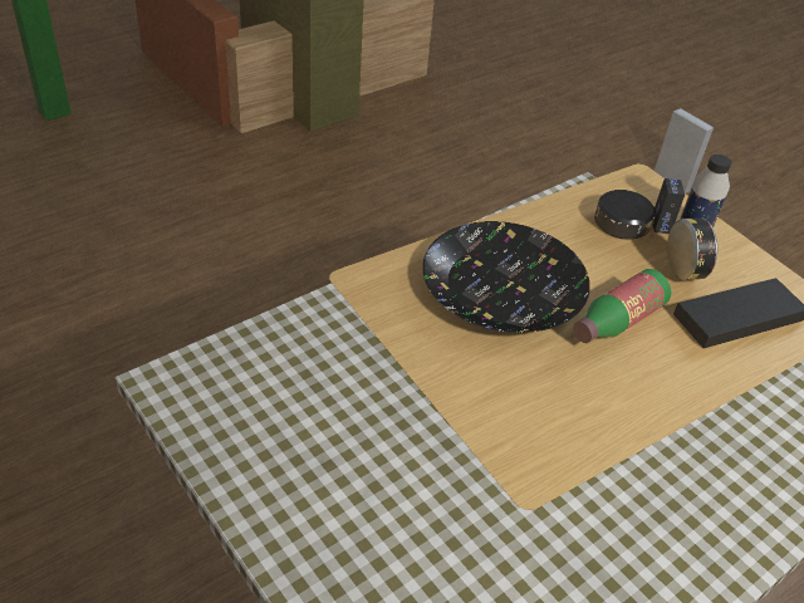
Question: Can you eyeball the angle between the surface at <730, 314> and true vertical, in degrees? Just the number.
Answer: 90

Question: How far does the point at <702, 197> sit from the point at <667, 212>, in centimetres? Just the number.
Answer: 5.4

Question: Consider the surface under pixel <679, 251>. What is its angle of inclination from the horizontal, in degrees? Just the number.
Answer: 90

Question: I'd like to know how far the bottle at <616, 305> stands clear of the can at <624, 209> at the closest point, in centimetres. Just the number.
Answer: 11.1

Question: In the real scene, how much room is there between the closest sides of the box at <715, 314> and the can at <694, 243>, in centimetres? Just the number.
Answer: 2.9

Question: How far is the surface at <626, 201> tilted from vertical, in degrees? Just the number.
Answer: 90

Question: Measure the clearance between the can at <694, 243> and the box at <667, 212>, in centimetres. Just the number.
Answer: 4.2

